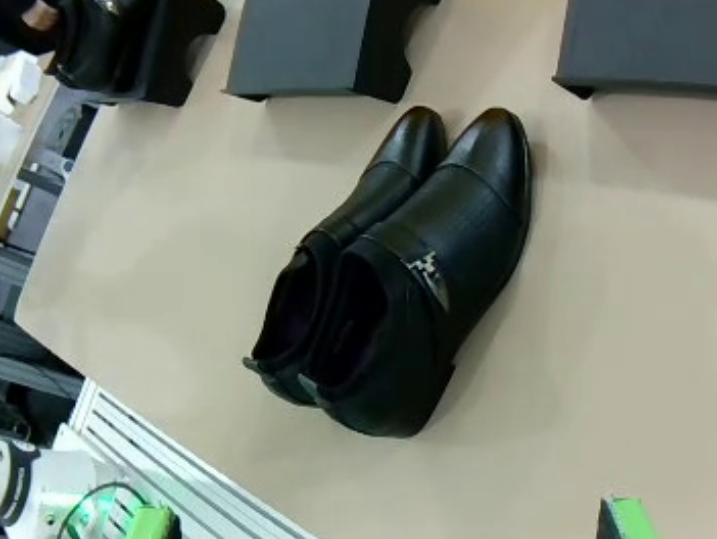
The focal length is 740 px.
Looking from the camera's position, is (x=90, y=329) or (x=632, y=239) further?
(x=90, y=329)

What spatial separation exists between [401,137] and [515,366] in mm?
218

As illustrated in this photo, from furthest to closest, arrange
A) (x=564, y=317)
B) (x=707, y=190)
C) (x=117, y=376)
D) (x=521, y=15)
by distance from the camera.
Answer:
(x=117, y=376), (x=521, y=15), (x=564, y=317), (x=707, y=190)

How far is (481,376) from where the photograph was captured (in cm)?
53.6

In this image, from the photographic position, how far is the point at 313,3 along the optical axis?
2.344 ft

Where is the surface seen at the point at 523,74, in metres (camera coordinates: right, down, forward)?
(0.141, -0.169, 0.612)

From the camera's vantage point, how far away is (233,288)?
76.8 cm

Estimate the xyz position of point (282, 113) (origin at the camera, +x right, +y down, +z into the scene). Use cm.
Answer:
(-8.5, -17.7, 82.5)

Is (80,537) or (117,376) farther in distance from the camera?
(80,537)

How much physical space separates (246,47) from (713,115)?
0.51 m

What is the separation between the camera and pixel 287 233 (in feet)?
2.43

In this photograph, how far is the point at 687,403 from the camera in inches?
16.84

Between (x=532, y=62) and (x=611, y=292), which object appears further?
(x=532, y=62)

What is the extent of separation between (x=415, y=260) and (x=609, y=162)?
0.544 feet

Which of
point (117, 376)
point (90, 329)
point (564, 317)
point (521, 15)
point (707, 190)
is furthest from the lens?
point (90, 329)

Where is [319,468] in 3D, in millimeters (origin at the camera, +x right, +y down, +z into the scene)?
(-33, 166, 604)

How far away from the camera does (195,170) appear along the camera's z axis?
0.91 m

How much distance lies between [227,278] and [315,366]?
0.935 ft

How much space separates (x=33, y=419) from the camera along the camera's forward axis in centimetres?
257.8

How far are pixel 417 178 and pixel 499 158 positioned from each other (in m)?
0.08

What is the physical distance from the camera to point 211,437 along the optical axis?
2.327 feet

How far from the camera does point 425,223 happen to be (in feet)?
1.72

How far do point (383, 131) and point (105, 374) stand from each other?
1.533 ft
